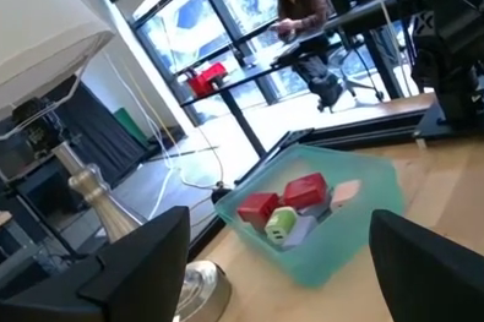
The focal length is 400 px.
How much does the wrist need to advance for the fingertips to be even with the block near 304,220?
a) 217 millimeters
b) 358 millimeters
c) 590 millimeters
b
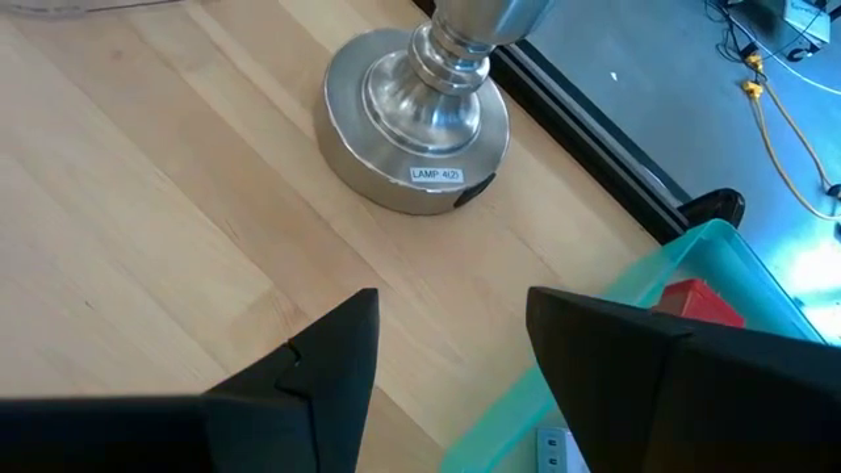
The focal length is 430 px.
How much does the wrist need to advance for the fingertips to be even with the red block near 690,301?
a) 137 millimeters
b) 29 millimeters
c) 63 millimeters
a
